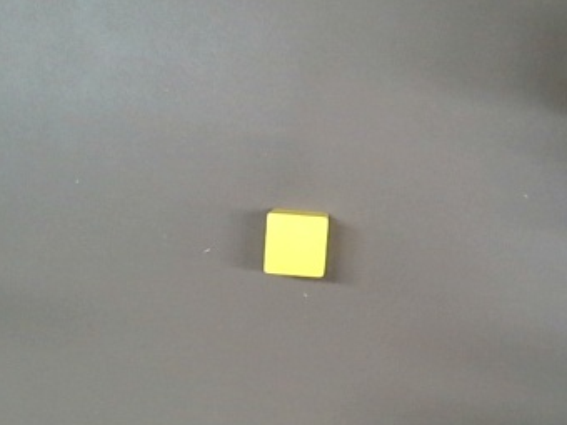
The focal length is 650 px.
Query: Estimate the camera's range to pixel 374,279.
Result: 22.3 in.
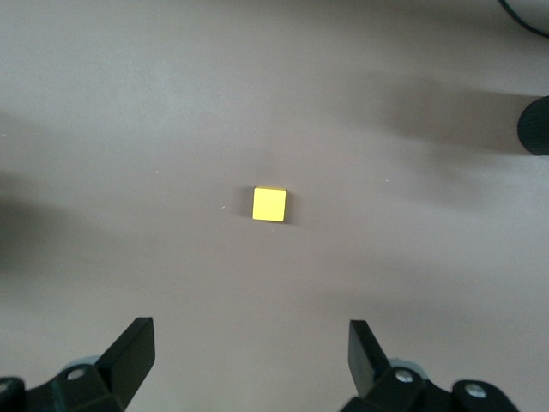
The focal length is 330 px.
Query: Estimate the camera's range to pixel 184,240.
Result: 23.2 in.
